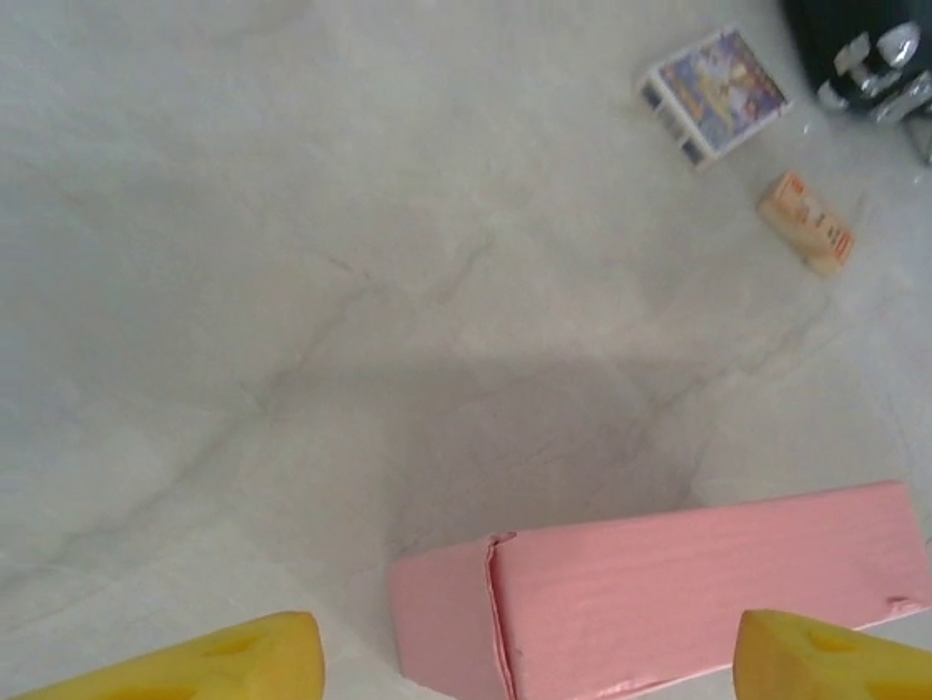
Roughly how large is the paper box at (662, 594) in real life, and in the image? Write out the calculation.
Physical size ~ 17.9 cm
Edge pixels: (399, 657), (920, 533)
Size in pixels = sqrt((920 - 399)**2 + (657 - 533)**2) = 536 px
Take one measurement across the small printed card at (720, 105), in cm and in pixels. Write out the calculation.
Physical size ~ 6.0 cm
Edge pixels: (681, 50), (744, 139)
Size in pixels = sqrt((744 - 681)**2 + (139 - 50)**2) = 109 px
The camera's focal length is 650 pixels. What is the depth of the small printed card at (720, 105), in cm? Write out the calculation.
Depth = focal length * physical size / size in pixels = 650 * 6.0 / 109 = 35.8 cm
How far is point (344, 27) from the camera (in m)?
0.291
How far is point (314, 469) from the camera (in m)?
0.237
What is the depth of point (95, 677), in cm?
7.1
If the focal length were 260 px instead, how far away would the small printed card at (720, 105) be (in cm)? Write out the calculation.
Depth = focal length * physical size / size in pixels = 260 * 6.0 / 109 = 14.3 cm
